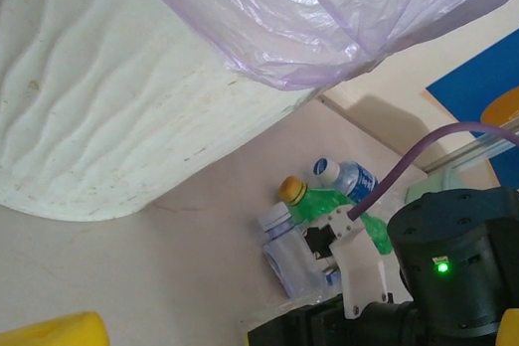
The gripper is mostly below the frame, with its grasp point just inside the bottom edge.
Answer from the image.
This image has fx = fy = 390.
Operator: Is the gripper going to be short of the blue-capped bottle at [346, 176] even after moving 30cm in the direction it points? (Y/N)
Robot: Y
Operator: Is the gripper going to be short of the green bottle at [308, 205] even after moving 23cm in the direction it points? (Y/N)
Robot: Y
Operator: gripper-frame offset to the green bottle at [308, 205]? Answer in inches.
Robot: Right by 0.5in; down by 5.7in; forward by 12.9in
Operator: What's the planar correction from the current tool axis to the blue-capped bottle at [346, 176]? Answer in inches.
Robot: Right by 2.5in; down by 5.5in
